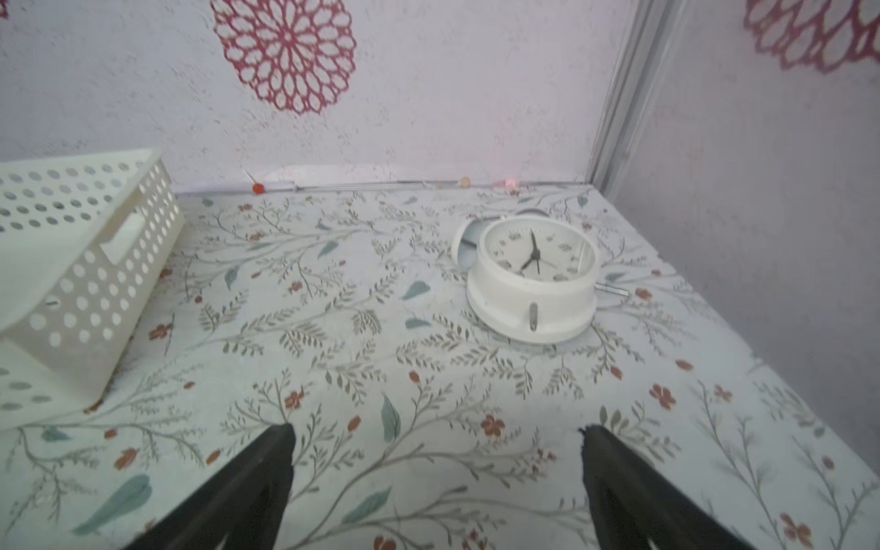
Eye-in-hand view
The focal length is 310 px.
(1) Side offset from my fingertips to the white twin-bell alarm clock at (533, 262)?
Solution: Right: 8.4 centimetres
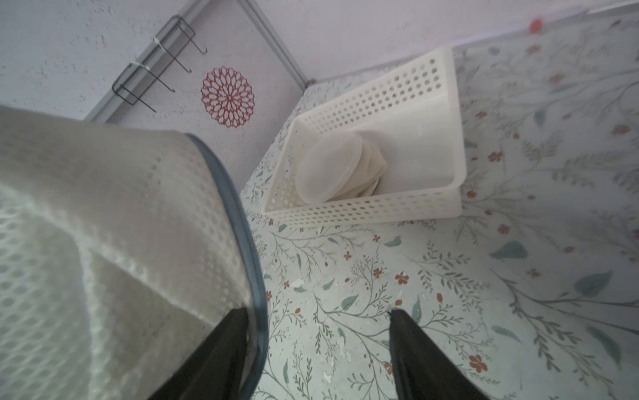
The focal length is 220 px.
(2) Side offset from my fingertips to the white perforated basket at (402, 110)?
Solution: Right: 16.9 centimetres
